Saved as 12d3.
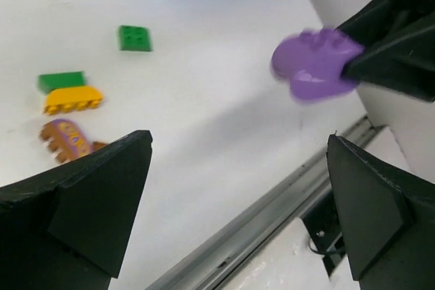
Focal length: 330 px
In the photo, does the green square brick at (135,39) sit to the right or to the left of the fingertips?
Left.
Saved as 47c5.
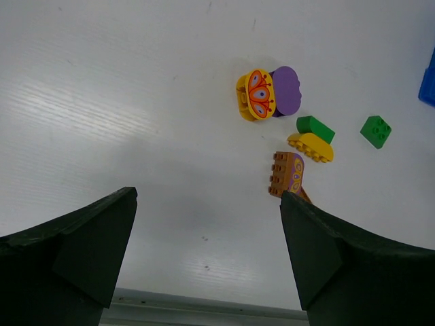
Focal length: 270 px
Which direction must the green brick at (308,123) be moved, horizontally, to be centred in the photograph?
Left.
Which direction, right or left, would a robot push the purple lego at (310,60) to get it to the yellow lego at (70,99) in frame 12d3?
Left.
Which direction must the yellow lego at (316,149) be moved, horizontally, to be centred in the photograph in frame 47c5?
Left.
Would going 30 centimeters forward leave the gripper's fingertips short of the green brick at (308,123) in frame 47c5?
No.
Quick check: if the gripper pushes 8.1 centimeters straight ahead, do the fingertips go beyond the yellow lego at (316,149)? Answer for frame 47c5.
No.
